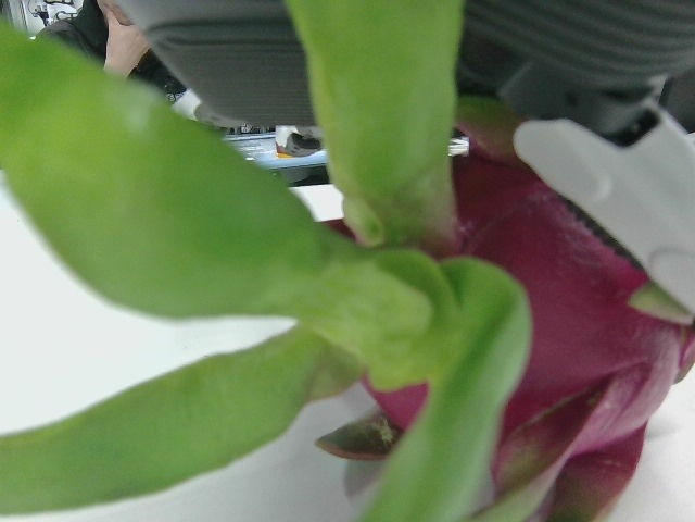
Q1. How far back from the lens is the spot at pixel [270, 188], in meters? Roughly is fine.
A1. 0.07 m

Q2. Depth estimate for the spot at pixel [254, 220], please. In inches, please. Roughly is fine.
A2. 3 in

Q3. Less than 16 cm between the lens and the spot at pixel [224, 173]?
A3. yes

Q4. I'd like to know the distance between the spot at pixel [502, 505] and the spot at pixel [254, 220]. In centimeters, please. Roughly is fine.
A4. 10 cm

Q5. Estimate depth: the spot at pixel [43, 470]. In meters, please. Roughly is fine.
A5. 0.09 m

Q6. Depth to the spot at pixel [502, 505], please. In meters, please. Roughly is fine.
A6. 0.12 m

